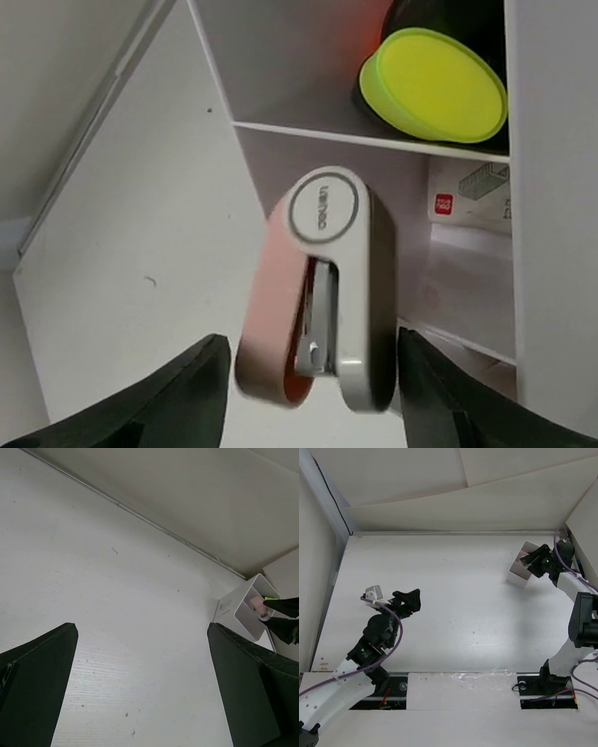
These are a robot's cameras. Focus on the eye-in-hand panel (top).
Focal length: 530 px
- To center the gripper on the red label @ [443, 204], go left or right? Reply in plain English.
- The red label @ [443, 204] lies to the gripper's right.
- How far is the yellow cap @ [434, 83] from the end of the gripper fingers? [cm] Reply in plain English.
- Distance from the claw tips to the yellow cap @ [434, 83] is estimated at 8.0 cm.
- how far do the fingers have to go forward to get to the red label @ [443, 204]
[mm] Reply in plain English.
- Moving straight along its axis, the tool tip reaches the level of the red label @ [443, 204] after 84 mm.
